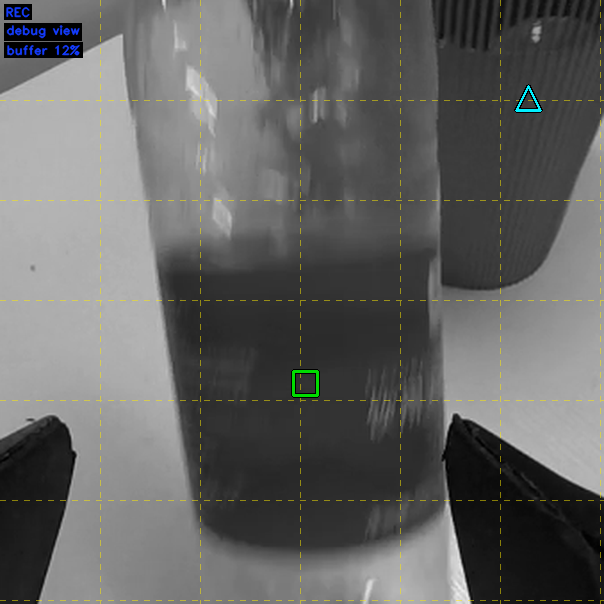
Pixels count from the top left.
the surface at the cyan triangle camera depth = 0.358 m
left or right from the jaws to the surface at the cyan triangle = right
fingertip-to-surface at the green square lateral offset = right: 0.010 m
